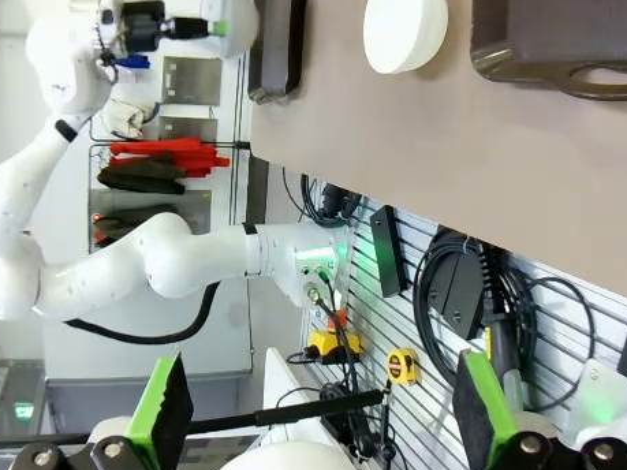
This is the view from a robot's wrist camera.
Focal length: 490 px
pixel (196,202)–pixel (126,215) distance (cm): 68.2
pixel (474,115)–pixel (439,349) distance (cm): 40.0
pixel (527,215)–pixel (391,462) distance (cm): 62.4
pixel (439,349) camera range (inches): 27.7
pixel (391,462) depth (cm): 81.8
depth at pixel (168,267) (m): 0.894
